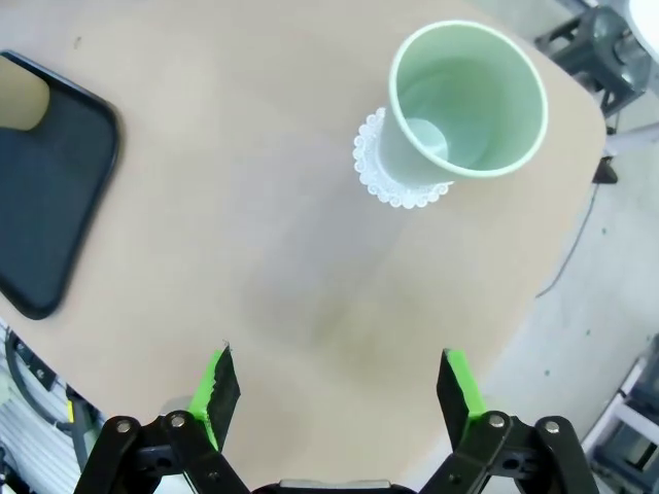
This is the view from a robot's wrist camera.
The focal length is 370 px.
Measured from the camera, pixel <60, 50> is 32 cm away.
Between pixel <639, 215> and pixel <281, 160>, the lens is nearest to pixel <281, 160>.
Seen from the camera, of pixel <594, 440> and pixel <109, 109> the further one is pixel <594, 440>.
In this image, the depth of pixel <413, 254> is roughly 33 cm.
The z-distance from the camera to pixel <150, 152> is 33 cm.
